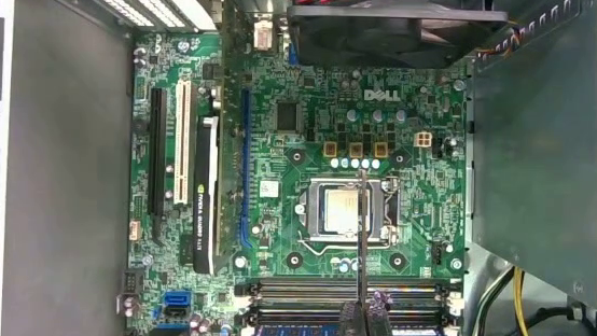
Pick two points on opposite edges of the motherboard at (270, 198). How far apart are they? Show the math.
Actual size ≈ 24.3 cm
Edges: (130, 196), (464, 202)
Apparent size = √((464 - 130)² + (202 - 196)²) = 334 px
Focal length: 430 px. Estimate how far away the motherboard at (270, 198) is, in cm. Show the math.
Depth = focal length × actual size / apparent size = 430 × 24.3 / 334 = 31.3 cm
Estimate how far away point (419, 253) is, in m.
0.314
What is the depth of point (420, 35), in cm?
20.6
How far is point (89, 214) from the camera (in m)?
0.258
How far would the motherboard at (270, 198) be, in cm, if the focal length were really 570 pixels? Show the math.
Depth = focal length × actual size / apparent size = 570 × 24.3 / 334 = 41.5 cm
